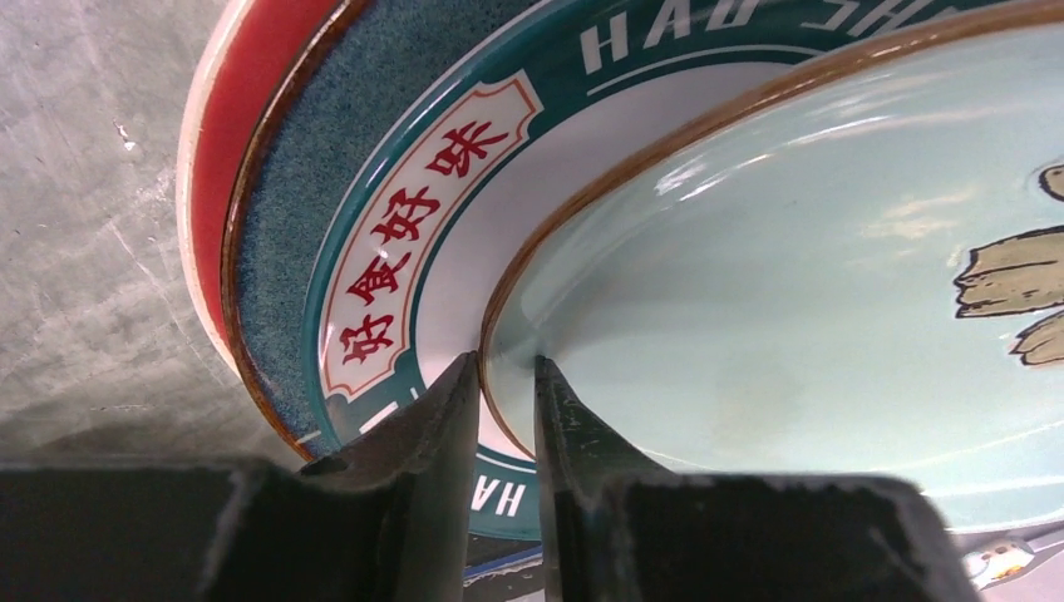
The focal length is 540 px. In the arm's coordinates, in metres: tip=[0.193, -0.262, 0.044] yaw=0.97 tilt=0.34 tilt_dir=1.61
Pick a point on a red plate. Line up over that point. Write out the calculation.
Red plate: pixel (240, 113)
Going straight down, the gripper lands at: (506, 362)
Gap right in the picture ≈ -0.046 m
Gap up in the picture ≈ 0.075 m
Picture right, in the arm's axes = (cos(yaw), sin(yaw)) = (cos(0.97), sin(0.97)) = (0.565, 0.825)
Picture up, in the arm's axes = (-sin(yaw), cos(yaw)) = (-0.825, 0.565)
Move = gap right × picture right + gap up × picture up = -0.046 × (0.565, 0.825) + 0.075 × (-0.825, 0.565) = (-0.088, 0.004) m
New position = tip + move = (0.193, -0.262) + (-0.088, 0.004) = (0.105, -0.258) m
Length of the move = √((-0.088)² + 0.004²) = 0.088 m
Already lined up (within 0.02 m)? 0.088 ≥ 0.02, so no
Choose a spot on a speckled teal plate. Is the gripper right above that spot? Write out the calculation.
Speckled teal plate: pixel (314, 176)
Going straight down, the gripper lands at: (506, 362)
Gap right in the picture ≈ -0.037 m
Gap up in the picture ≈ 0.063 m
Picture right, in the arm's axes = (cos(yaw), sin(yaw)) = (cos(0.97), sin(0.97)) = (0.565, 0.825)
Picture up, in the arm's axes = (-sin(yaw), cos(yaw)) = (-0.825, 0.565)
Move = gap right × picture right + gap up × picture up = -0.037 × (0.565, 0.825) + 0.063 × (-0.825, 0.565) = (-0.073, 0.005) m
New position = tip + move = (0.193, -0.262) + (-0.073, 0.005) = (0.120, -0.257) m
Length of the move = √((-0.073)² + 0.005²) = 0.073 m
Lined up (within 0.02 m)? 0.073 ≥ 0.02, so no
